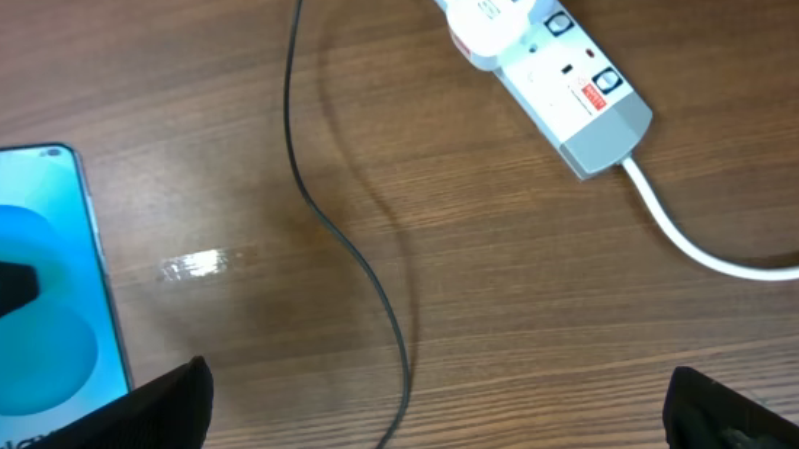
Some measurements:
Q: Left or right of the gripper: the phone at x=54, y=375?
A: left
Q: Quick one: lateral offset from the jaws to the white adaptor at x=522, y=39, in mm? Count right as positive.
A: 57
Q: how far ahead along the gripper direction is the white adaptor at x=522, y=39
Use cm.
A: 27.9
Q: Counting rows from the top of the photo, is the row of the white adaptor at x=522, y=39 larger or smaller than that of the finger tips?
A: smaller
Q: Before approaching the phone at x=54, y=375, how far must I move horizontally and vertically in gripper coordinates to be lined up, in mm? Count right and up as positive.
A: -176, -84
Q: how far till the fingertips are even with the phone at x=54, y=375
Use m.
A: 0.090
